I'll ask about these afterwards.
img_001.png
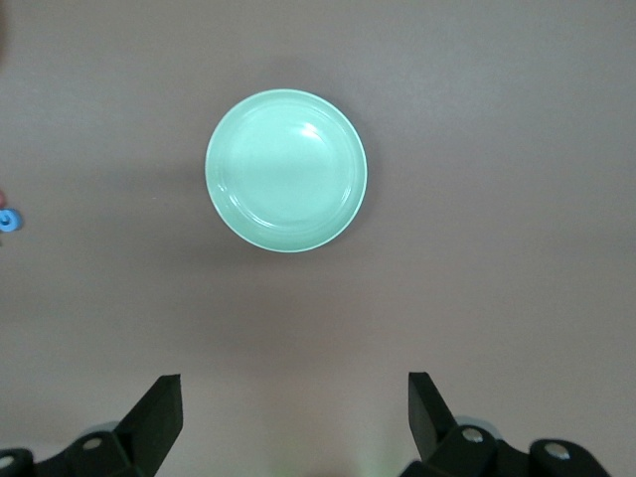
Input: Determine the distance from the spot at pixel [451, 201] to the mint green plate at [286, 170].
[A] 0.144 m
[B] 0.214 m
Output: B
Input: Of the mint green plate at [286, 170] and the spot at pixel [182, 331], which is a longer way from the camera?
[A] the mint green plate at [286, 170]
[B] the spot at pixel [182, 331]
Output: B
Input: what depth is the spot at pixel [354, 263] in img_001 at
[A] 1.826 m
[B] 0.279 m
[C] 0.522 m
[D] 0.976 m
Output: C
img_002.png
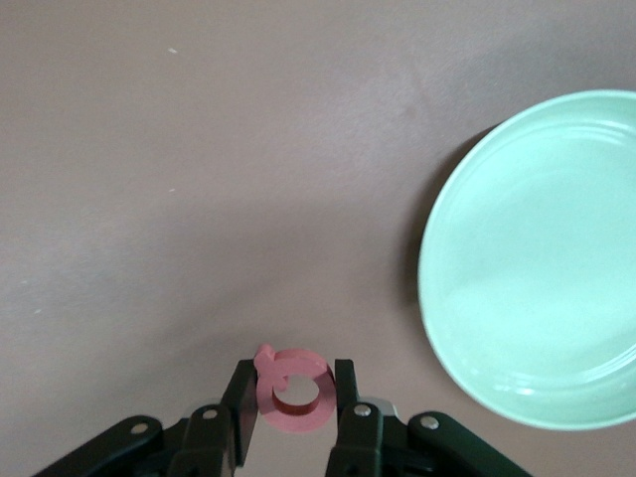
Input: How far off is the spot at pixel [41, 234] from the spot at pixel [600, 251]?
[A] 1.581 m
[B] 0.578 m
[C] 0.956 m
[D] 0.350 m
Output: D
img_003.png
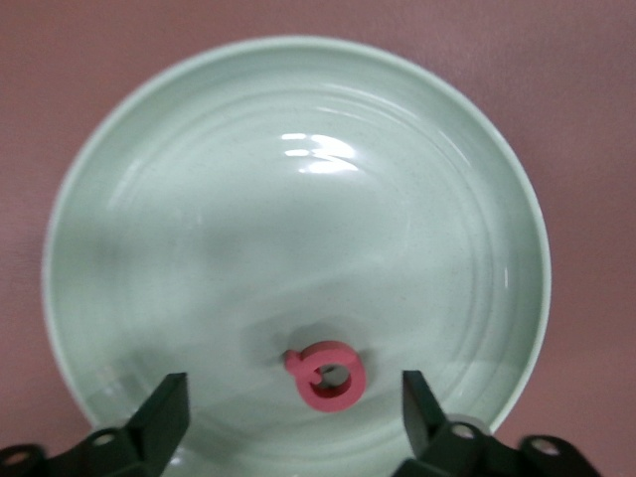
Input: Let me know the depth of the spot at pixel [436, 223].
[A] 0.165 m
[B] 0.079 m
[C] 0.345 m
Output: A
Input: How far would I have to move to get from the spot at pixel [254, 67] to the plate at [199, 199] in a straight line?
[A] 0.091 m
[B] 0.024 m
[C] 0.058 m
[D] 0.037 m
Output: C
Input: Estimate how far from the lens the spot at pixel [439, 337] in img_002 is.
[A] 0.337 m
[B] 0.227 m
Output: B
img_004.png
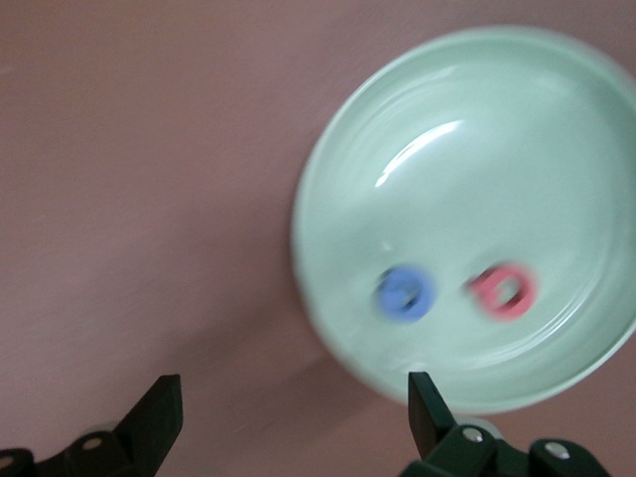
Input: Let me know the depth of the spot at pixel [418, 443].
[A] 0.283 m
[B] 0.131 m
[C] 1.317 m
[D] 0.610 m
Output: B
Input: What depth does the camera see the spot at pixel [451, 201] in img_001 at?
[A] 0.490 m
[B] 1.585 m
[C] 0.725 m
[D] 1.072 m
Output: A
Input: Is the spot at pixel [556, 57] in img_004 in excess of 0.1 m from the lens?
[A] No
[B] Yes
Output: B
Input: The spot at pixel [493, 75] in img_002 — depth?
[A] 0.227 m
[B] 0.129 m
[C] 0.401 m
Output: A
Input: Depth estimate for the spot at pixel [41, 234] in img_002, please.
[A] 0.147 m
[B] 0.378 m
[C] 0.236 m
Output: C
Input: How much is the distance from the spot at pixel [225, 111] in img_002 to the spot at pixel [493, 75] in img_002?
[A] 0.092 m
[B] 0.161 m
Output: B
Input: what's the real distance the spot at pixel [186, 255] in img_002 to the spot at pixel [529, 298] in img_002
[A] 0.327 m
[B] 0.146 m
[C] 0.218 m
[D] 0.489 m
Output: C
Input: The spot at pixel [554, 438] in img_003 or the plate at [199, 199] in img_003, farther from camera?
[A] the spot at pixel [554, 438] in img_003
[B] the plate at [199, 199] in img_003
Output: B
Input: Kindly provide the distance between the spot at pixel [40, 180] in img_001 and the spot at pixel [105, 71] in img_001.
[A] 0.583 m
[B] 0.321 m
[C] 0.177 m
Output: C
